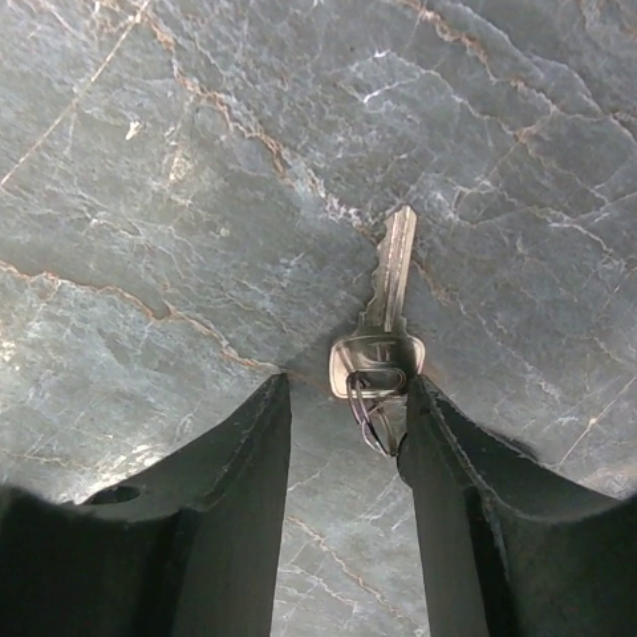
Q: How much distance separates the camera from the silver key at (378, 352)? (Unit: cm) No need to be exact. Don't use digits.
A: fourteen centimetres
